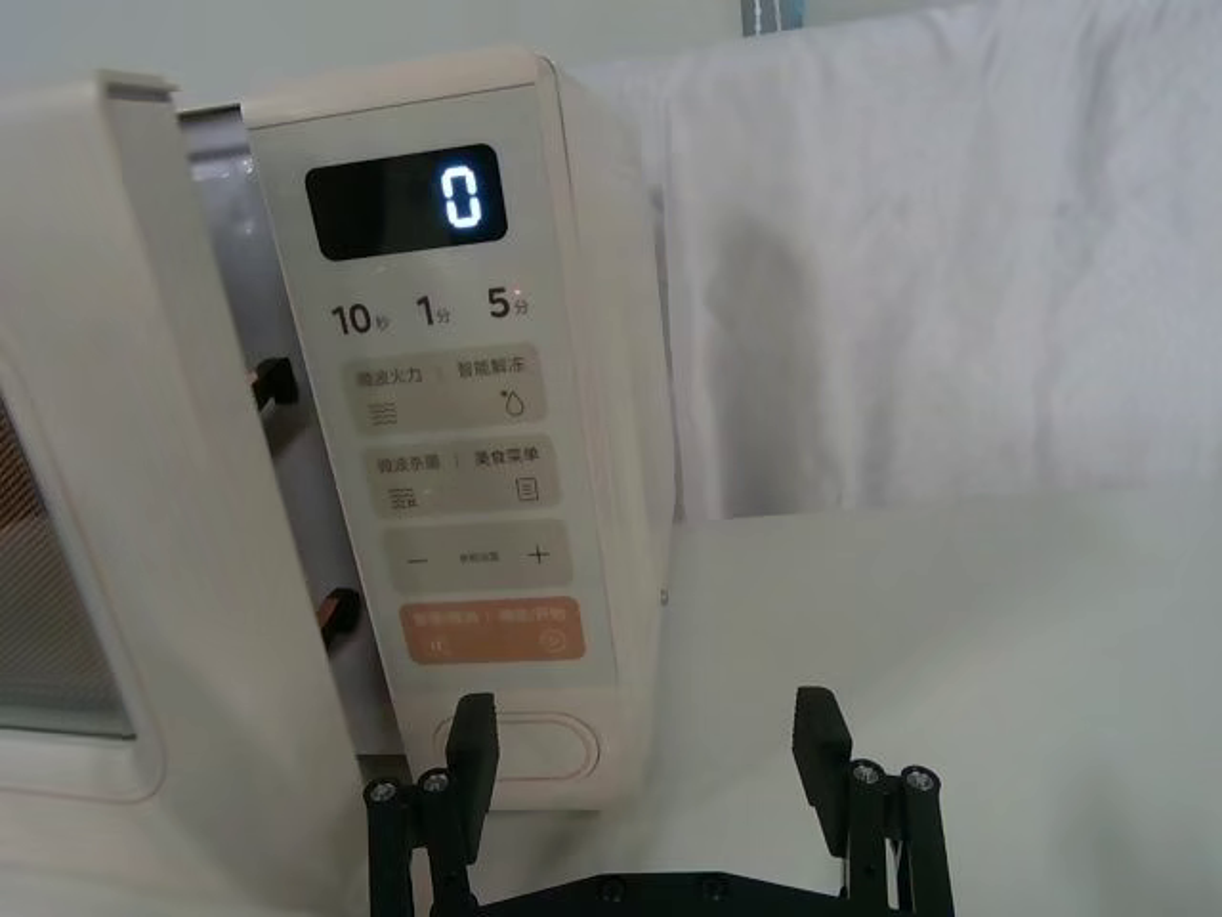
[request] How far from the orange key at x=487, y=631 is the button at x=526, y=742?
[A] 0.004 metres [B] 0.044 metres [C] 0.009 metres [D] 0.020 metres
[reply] B
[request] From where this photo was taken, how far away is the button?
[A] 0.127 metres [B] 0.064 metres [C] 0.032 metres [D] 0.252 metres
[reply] D
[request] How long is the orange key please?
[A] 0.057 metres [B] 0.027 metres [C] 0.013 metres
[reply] A
